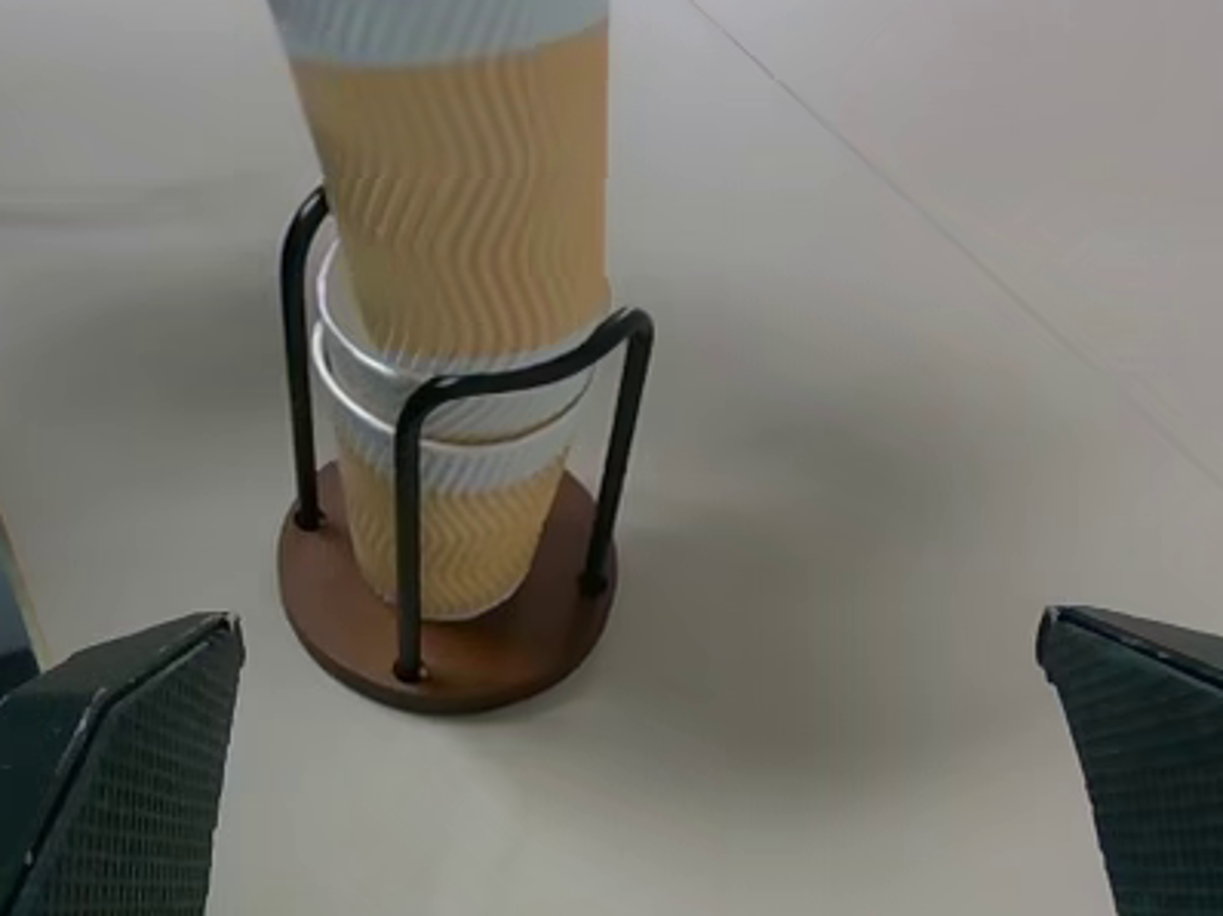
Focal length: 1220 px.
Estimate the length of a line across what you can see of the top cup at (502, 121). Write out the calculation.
Real size ≈ 5.9 cm
Opposite edges: (320, 156), (606, 102)
Size in the image = √((606 − 320)² + (156 − 102)²) = 291 px
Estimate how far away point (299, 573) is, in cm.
35.1
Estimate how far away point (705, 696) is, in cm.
35.0
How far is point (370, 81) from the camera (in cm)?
22.4
